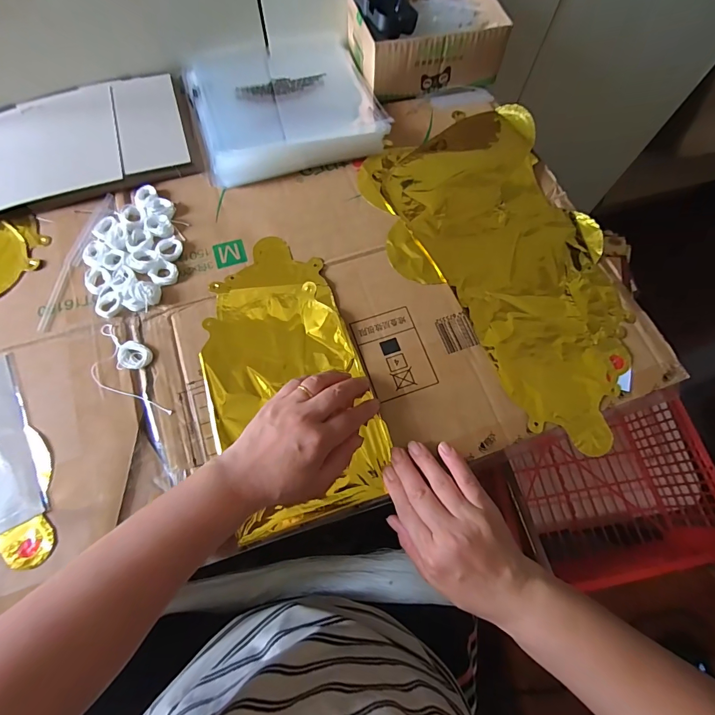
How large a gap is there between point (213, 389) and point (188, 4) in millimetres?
781

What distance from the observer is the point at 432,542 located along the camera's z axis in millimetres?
300

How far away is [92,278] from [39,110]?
0.284 metres

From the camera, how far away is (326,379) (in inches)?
13.39

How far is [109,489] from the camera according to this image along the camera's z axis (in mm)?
339

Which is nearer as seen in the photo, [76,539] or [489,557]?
[489,557]

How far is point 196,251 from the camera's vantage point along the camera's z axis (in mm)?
423

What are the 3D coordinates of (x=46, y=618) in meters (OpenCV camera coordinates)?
(-0.186, 0.156, 0.225)

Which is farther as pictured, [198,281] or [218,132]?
[218,132]

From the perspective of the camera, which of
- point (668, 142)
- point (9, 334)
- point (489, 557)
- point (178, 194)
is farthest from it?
point (668, 142)

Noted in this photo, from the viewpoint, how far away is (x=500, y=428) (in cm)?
36.8

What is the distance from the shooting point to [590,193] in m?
1.186

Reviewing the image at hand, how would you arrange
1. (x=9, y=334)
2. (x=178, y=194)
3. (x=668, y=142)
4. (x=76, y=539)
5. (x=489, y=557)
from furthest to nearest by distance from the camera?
(x=668, y=142)
(x=178, y=194)
(x=9, y=334)
(x=76, y=539)
(x=489, y=557)

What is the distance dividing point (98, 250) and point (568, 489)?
33.56 inches

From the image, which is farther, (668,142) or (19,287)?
(668,142)

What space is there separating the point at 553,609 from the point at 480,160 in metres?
0.478

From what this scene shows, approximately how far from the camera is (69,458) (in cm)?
34.7

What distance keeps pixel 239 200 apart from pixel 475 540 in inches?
17.31

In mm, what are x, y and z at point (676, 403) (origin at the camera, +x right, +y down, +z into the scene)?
(556, 80, 656)

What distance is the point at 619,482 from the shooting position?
0.736m

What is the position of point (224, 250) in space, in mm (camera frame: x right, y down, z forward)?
(-151, -122, 429)

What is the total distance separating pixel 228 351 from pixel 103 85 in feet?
1.432

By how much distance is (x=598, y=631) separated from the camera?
273mm
